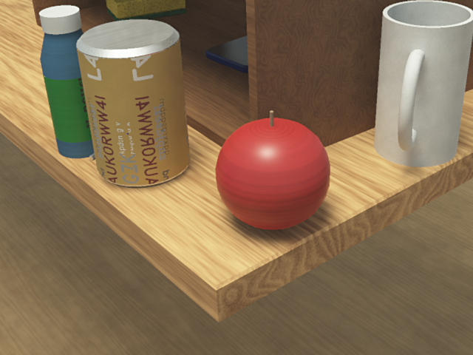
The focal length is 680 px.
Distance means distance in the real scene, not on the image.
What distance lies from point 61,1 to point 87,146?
0.39 meters

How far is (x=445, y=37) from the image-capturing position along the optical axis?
1.561 ft

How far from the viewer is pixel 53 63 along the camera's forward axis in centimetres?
52.3

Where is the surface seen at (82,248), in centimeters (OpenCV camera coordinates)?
(-33.8, 15.6, 149.8)

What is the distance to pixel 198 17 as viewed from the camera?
845mm

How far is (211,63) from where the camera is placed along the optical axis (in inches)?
27.93

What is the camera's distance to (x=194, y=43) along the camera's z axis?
2.507 feet

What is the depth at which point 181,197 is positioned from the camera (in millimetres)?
505

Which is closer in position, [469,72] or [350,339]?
[469,72]

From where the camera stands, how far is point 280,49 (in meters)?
0.49

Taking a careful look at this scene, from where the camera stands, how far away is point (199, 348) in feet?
4.01

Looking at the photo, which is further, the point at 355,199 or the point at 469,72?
the point at 469,72

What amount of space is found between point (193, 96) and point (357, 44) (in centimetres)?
17.2

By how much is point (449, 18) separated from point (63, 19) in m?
0.29

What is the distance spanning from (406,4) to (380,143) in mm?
108

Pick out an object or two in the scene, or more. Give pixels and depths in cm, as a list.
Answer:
- can [135, 101]: 47.9 cm
- mug [434, 82]: 49.3 cm

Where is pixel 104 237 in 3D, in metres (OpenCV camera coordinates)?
(-0.295, 0.135, 1.531)

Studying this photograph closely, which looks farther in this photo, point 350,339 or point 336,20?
point 350,339
